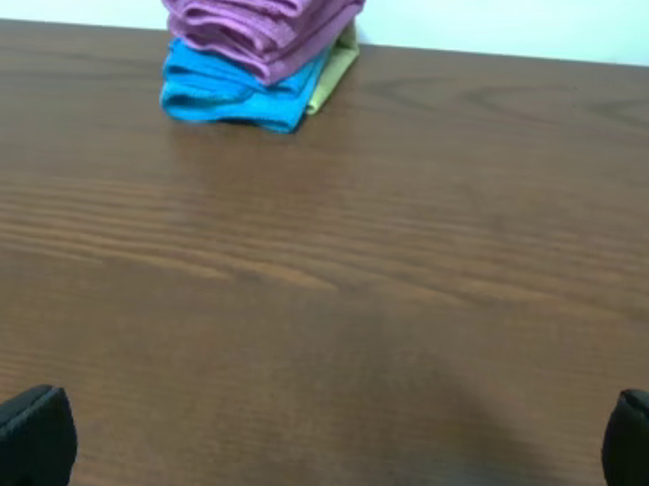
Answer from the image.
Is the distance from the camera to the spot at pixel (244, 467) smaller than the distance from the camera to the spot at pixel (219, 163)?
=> yes
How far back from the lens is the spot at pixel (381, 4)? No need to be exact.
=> roughly 590 mm
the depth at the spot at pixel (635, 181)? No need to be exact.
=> roughly 415 mm
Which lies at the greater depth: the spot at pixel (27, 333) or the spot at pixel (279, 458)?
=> the spot at pixel (27, 333)
